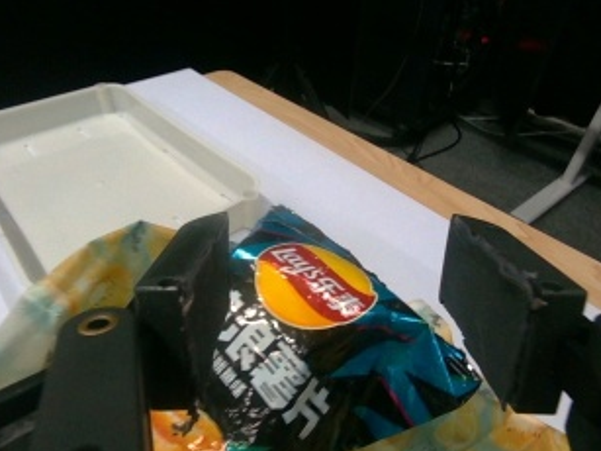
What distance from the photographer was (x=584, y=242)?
1.36 m

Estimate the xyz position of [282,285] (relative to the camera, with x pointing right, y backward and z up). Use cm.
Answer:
(-0.9, -20.4, -2.9)

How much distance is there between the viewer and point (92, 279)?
0.23 m

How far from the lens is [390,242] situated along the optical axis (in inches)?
15.71

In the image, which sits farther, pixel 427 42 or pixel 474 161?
pixel 474 161

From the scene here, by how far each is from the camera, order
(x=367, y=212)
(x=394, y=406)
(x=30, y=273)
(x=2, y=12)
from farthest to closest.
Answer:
(x=2, y=12) > (x=367, y=212) > (x=30, y=273) > (x=394, y=406)

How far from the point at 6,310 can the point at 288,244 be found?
0.805ft

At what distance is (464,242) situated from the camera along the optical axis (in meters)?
0.09

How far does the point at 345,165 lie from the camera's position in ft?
1.62

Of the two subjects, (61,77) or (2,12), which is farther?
(61,77)

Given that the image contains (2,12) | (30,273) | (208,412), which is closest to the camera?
(208,412)

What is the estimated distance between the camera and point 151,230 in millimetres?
261

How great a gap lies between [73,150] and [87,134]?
0.127ft

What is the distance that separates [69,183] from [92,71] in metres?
0.93

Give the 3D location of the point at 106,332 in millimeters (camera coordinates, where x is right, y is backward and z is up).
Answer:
(-30, -64, -16)

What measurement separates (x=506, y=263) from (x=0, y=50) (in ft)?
4.27

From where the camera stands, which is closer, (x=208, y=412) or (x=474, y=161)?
(x=208, y=412)

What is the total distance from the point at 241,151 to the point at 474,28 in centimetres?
168.6

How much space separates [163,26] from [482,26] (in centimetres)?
131.8

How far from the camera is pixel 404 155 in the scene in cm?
168.6

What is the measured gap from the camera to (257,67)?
164.1 cm

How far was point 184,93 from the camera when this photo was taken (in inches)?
24.62

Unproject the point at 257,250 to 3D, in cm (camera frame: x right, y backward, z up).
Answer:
(-2.2, -22.1, -1.3)
